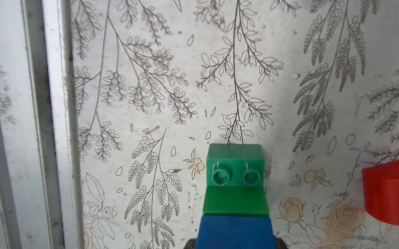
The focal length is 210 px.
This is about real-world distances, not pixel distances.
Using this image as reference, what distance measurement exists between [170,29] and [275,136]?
80 millimetres

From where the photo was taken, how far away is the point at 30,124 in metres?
0.14

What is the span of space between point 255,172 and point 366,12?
9.6 cm

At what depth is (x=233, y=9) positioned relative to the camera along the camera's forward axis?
107 mm

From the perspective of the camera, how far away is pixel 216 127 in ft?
0.41

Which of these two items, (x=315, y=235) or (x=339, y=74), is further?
(x=315, y=235)

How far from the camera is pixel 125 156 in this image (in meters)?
0.14

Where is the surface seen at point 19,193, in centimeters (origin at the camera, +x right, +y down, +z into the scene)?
(-11.4, 4.2, 15.8)

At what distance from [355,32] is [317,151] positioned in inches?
2.56

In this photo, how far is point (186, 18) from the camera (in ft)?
0.37

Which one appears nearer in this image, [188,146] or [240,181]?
[240,181]

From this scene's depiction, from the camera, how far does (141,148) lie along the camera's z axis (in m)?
0.14

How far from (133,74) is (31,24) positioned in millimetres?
54

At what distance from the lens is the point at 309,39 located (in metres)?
0.10

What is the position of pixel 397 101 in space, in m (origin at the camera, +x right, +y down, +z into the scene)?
(0.114, -0.013, 0.105)

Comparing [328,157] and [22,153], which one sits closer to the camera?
[328,157]

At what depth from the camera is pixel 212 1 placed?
0.11m
